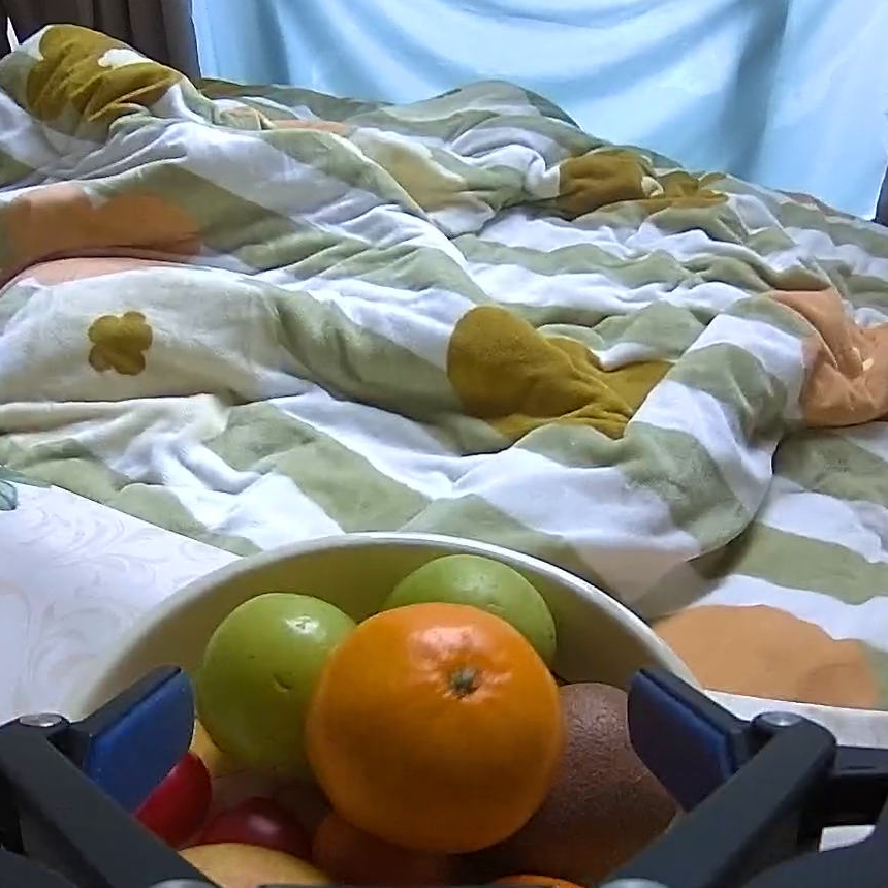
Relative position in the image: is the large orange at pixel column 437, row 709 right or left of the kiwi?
Left
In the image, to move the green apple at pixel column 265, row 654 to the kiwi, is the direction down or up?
Down
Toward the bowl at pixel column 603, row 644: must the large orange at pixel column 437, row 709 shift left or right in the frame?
Right
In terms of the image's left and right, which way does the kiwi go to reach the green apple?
Left
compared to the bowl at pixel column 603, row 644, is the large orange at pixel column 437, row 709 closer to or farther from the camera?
Closer
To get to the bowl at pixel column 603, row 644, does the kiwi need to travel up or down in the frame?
Up
